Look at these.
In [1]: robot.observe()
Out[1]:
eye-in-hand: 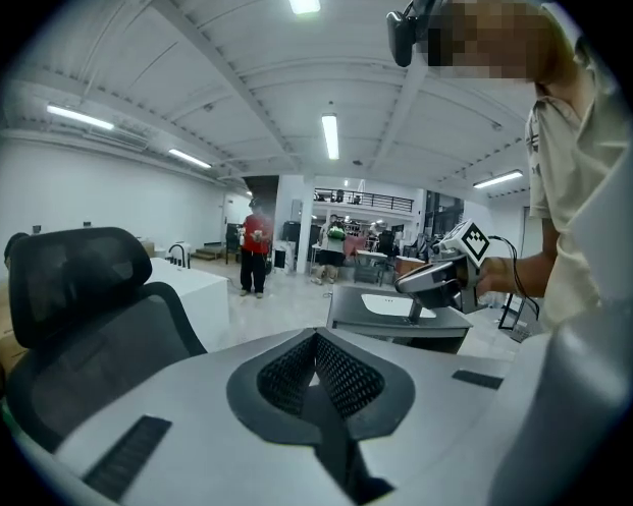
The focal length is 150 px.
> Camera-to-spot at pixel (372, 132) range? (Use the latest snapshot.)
Approx. 2.12 m
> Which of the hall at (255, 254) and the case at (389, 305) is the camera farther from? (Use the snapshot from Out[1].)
The hall
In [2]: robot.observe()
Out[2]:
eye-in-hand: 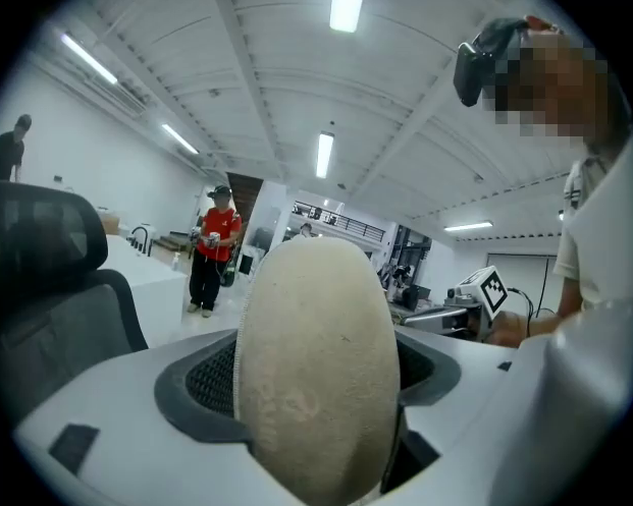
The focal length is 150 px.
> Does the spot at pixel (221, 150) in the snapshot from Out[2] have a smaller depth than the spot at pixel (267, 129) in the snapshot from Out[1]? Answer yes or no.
No
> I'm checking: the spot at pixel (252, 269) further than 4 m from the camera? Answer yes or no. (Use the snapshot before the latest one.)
No
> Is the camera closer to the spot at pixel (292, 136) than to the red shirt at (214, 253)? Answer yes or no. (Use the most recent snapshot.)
No
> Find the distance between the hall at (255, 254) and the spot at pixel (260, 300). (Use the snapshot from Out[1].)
Approx. 0.73 m
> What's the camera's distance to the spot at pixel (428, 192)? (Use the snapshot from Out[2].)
Approx. 2.56 m
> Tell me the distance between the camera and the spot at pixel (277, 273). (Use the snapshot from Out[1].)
Approx. 3.71 m
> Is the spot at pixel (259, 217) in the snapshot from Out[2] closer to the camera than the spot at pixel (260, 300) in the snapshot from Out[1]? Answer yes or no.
No
